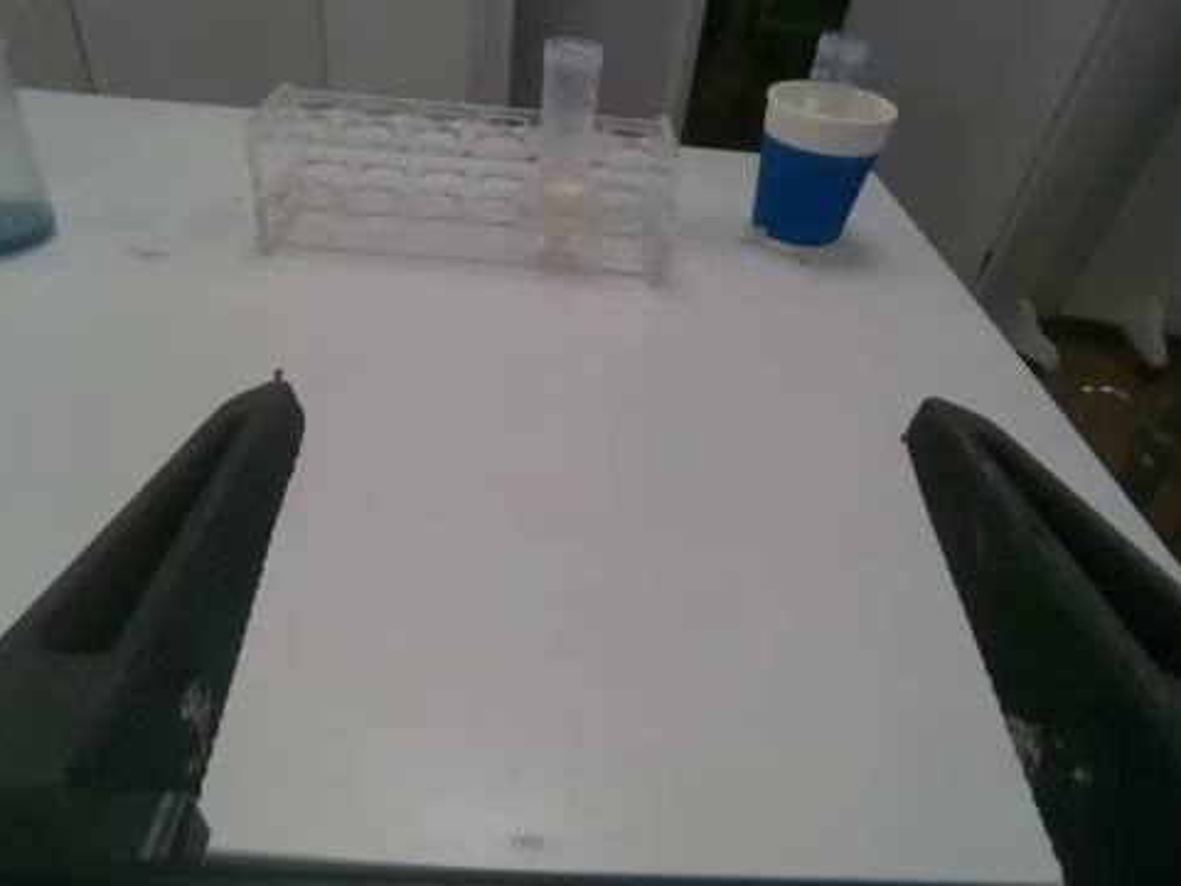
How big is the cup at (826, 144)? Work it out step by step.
Real size ≈ 9.6 cm
Edge pixels: (813, 243), (835, 85)
Size in the image = √((835 − 813)² + (243 − 85)²) = 160 px
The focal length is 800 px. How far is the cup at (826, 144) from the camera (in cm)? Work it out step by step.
Depth = focal length × real size ÷ size in the image = 800 × 9.6 ÷ 160 = 48.0 cm
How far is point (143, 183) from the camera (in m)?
0.53
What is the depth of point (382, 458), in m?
0.34
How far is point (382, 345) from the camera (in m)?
0.40
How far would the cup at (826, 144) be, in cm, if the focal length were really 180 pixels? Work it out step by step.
Depth = focal length × real size ÷ size in the image = 180 × 9.6 ÷ 160 = 10.8 cm
